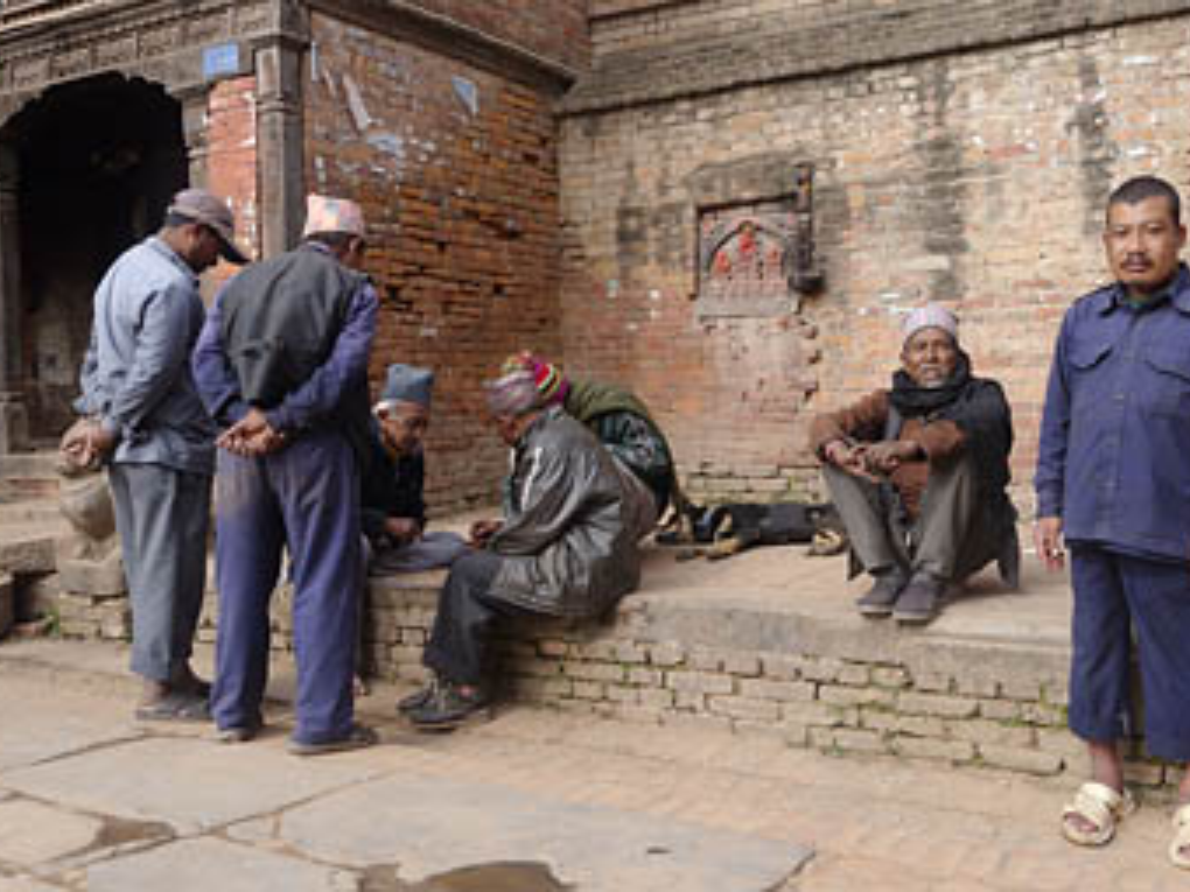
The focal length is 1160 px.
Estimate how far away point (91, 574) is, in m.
5.797
